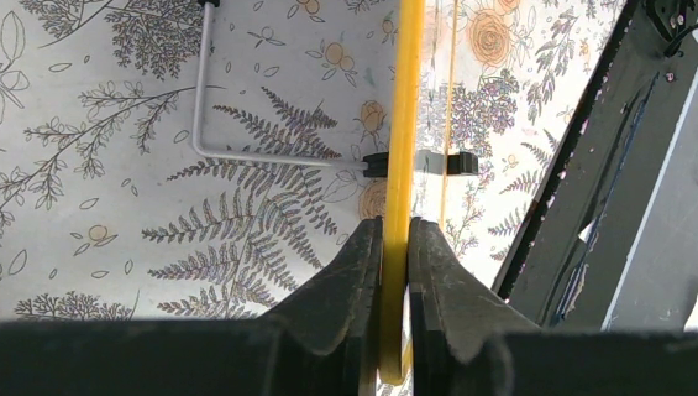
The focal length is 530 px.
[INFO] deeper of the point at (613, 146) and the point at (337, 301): the point at (613, 146)
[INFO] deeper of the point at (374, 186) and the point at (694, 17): the point at (694, 17)
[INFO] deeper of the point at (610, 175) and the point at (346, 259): the point at (610, 175)
